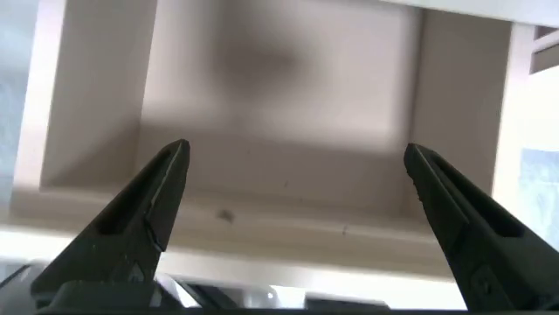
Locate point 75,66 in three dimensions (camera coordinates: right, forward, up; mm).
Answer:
(-154, 215, 69)

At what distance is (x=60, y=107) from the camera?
20.7cm

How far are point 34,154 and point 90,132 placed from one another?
0.046m

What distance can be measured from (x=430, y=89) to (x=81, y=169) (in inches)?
14.21

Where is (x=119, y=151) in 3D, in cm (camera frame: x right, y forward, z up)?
(-15.9, 28.4, 0.6)

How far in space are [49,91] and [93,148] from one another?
6.1cm

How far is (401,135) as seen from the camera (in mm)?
353

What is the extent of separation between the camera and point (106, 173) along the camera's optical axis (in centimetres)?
26.8

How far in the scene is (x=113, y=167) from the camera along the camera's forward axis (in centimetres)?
27.7

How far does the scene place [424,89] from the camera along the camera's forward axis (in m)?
0.343

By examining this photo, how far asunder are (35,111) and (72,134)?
28mm

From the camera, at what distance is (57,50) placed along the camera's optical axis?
0.197 meters

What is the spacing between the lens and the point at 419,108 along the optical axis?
346 millimetres

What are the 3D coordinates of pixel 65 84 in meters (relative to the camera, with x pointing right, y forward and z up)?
(-0.156, 0.207, 0.054)

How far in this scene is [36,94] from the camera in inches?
7.71

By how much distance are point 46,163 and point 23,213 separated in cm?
3.7

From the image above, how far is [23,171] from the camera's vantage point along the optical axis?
0.646ft
